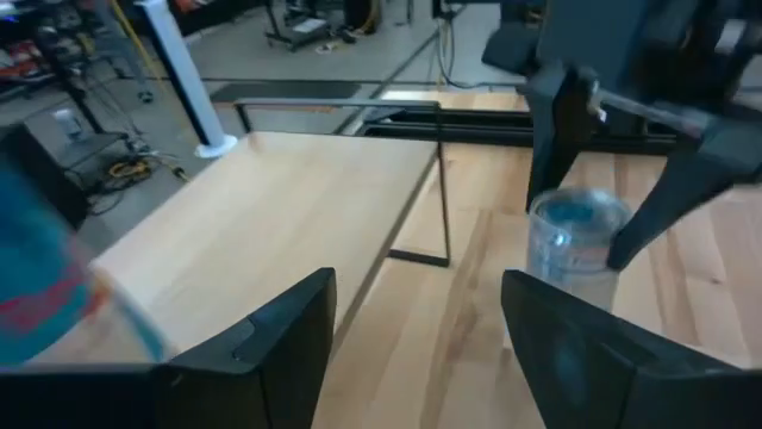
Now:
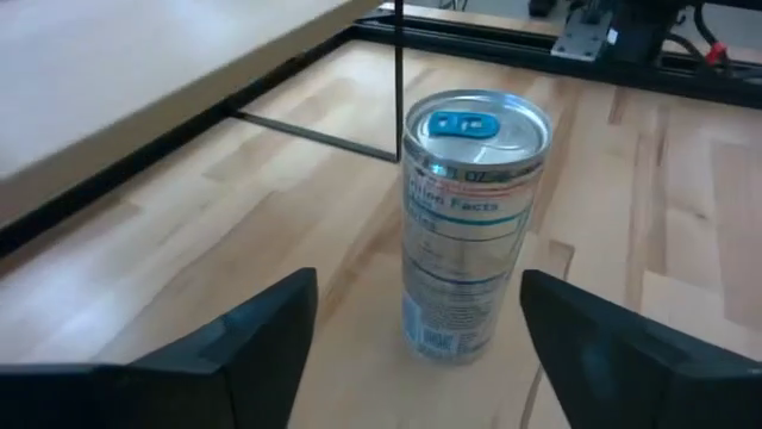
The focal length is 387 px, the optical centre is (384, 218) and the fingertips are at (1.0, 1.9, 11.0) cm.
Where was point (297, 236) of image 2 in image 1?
[385, 353]
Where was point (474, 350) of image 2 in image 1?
out of view
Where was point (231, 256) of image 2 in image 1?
[336, 381]
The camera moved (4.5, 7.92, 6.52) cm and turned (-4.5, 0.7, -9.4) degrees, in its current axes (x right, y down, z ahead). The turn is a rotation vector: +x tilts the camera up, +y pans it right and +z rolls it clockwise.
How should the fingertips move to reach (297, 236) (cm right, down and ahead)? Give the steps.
Match in image 1: (385, 353)
Lens distortion: small
Corrected for the turn = (385, 353) rotated by (4.5, -0.7, 9.4) degrees = (361, 318)
Shift in y = 318 - 236 = 82 px
Pixels from centre = 318 - 218 = 100 px
Depth = (focal length * move down - pixels from centre * move ahead) / shift = (387 * 7.92 - 100 * 6.52) / 82 = (3065.04 - 652) / 82 = 2413.04 / 82 = 29.4 cm
Right of the camera = (x - centre x) * depth / focal length = (297 - 384) * 29.4 / 387 = -6.6 cm
Down from the camera = (y - centre y) * depth / focal length = (236 - 218) * 29.4 / 387 = 1.4 cm
Offset = (right, down, depth) - fingertips = (-6.6, 1.4, 29.4) - (1.0, 1.9, 11.0) = (-7.6, -0.5, 18.4) cm
If I closed now, would that point be between the fingertips? no
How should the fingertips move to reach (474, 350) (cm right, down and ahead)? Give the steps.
Match in image 1: out of view, so can't triangulate
Depth: about 20.8 cm
Right of the camera = (x - centre x) * depth / focal length = (474 - 384) * 20.8 / 387 = 4.8 cm
Down from the camera = (y - centre y) * depth / focal length = (350 - 218) * 20.8 / 387 = 7.1 cm
Offset = (right, down, depth) - fingertips = (4.8, 7.1, 20.8) - (1.0, 1.9, 11.0) = (3.8, 5.2, 9.8) cm
If I closed now, would that point be between the fingertips? no
